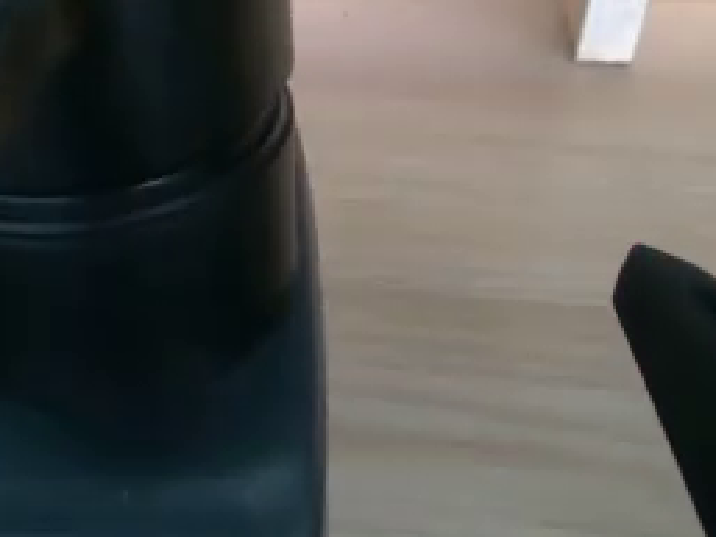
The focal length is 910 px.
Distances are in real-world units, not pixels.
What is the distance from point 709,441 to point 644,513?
0.280 feet

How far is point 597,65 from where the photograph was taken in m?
0.311

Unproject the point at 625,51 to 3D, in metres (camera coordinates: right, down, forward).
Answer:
(0.082, -0.068, 0.312)

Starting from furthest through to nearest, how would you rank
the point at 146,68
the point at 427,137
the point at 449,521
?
the point at 427,137, the point at 449,521, the point at 146,68

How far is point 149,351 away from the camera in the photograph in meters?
0.066

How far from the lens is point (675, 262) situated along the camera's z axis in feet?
0.396

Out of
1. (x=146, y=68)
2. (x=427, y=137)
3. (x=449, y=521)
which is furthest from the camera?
(x=427, y=137)

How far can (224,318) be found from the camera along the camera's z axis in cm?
6.8

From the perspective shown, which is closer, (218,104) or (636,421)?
(218,104)

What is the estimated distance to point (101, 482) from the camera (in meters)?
0.062

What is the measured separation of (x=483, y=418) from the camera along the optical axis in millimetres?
201

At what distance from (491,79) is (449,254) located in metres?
0.088

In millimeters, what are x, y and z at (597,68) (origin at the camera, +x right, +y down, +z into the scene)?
(73, -63, 310)

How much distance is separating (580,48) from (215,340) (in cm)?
26.6

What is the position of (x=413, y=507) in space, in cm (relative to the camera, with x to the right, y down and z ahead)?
(1.0, 4.8, 18.4)

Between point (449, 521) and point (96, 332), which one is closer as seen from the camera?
point (96, 332)

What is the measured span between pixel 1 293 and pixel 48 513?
0.052ft

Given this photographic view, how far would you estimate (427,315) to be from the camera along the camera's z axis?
0.737 ft

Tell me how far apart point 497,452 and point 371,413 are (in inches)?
1.06

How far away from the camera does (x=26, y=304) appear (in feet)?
0.204

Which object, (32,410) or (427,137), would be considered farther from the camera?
(427,137)

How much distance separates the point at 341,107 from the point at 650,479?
153 millimetres

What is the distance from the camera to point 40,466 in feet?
0.209
